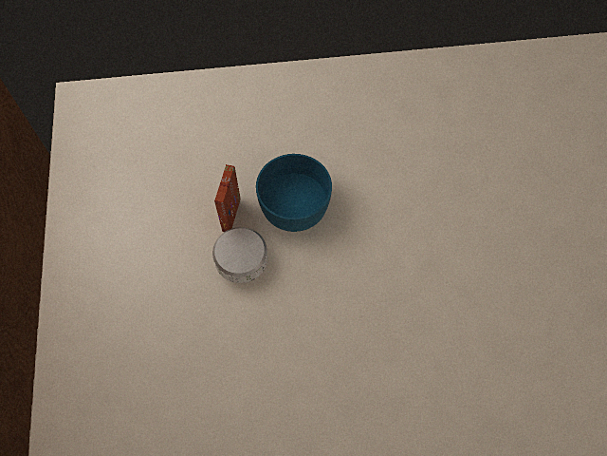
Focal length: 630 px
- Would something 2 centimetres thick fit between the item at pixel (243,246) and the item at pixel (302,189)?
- yep
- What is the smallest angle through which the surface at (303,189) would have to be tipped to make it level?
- 0 degrees
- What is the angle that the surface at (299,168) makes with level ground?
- 82 degrees
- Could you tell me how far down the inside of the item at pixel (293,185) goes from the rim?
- 5 centimetres
